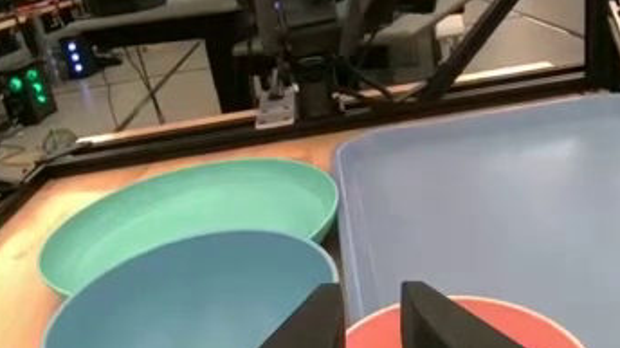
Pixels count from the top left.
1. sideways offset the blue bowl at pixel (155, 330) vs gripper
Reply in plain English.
11.0 centimetres to the left, more or less.
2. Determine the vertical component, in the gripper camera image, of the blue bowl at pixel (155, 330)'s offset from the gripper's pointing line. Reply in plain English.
Roughly 15.1 centimetres down.
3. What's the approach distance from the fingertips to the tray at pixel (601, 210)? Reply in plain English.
33.0 centimetres along the approach axis.
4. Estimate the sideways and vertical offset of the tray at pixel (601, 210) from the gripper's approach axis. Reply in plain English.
The gripper should go 21.6 centimetres to the right and 10.7 centimetres down.
